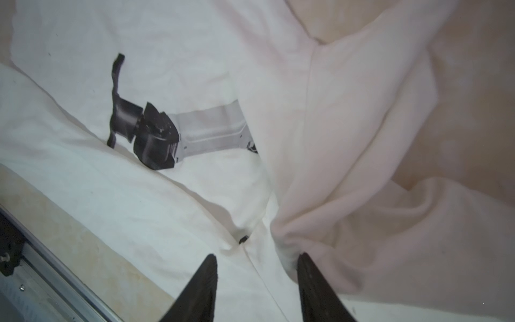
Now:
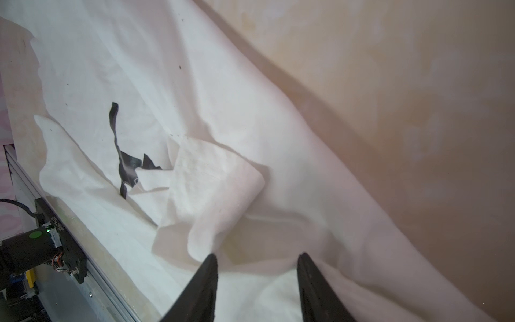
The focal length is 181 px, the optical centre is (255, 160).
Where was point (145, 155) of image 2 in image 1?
[148, 103]
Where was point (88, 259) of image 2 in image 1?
[27, 242]
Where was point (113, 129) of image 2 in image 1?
[115, 78]
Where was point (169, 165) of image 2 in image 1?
[176, 109]
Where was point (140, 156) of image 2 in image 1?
[143, 103]
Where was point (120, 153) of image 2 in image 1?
[117, 102]
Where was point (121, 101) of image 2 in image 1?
[129, 54]
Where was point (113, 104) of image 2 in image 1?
[120, 55]
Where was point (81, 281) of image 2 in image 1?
[9, 272]
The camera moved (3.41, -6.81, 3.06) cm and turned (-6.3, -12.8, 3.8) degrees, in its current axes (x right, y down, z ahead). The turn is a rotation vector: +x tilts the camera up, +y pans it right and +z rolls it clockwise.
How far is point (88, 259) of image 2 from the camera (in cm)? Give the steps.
Match in image 1: (27, 242)
Lens distortion: small, but non-square pixels can throw off triangulation
Estimated depth ≈ 32.7 cm
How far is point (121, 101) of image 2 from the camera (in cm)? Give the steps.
Match in image 1: (129, 54)
Lens distortion: small, but non-square pixels can throw off triangulation
Estimated depth ≈ 17.8 cm
